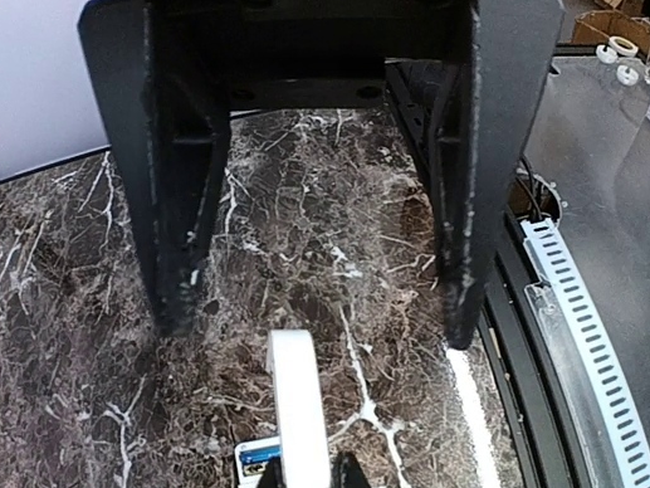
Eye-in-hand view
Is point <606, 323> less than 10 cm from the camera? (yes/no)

no

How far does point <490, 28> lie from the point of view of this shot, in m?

0.072 m

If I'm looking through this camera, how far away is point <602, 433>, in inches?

11.6 in

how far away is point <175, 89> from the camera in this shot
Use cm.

9.7 cm

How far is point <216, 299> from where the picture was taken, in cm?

41.1 cm

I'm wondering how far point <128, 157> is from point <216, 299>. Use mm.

341 mm

